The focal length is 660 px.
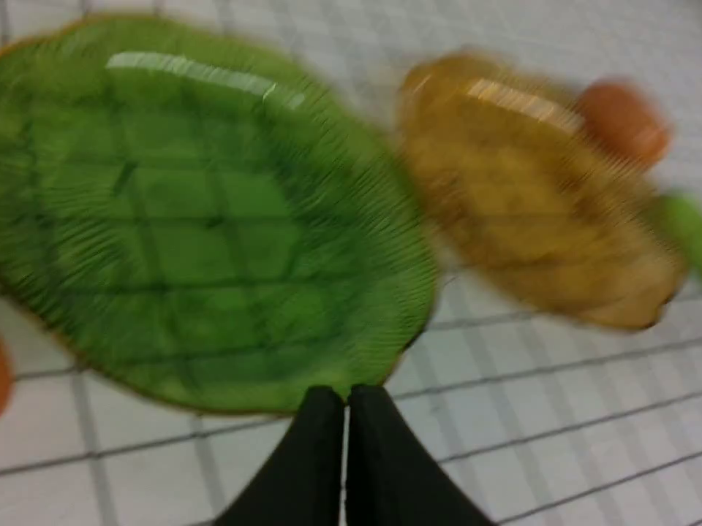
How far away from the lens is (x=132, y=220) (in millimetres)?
352

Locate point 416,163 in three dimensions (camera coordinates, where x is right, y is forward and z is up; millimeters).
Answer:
(49, 494, 74)

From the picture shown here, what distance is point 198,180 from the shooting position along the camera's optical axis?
15.21 inches

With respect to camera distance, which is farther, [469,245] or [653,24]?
[653,24]

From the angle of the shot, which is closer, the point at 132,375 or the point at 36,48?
the point at 132,375

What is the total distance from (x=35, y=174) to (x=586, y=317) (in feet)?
1.244

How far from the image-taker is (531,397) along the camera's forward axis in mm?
439

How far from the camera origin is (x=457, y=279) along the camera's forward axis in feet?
1.497

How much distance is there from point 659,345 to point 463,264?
0.195 meters

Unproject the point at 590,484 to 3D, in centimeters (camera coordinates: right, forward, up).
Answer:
(15.4, 42.9, -14.3)

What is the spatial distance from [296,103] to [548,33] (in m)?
0.411

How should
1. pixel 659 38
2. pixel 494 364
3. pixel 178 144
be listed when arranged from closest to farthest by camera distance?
1. pixel 178 144
2. pixel 494 364
3. pixel 659 38

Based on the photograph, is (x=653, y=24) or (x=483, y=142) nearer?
(x=483, y=142)

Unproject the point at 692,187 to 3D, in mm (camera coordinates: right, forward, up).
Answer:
(362, 714, 80)

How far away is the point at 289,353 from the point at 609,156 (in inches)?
14.96

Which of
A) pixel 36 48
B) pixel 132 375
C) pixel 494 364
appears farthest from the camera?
pixel 494 364

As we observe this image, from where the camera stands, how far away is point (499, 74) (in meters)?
0.546

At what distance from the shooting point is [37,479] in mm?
274

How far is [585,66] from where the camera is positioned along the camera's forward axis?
0.729 m

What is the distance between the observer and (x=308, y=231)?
0.409 m

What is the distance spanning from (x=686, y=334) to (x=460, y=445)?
281mm

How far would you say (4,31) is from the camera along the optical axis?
1.214 feet

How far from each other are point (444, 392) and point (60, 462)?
22.0 centimetres
